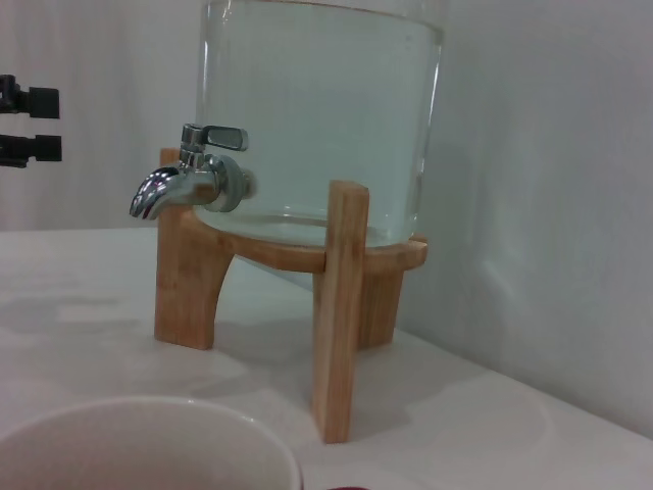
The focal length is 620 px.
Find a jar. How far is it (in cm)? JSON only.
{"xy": [328, 81], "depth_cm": 34.1}
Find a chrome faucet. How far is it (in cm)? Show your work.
Position in the image: (202, 179)
Edge pixels: (186, 124), (190, 204)
Size in pixels = √((190 − 186)² + (204 − 124)²) = 80 px
Physical size ≈ 4.3 cm
Depth = focal length × physical size / size in pixels = 620 × 4.3 / 80 = 33.3 cm
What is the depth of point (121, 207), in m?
0.958
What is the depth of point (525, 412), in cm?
41.8
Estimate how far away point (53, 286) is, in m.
0.566
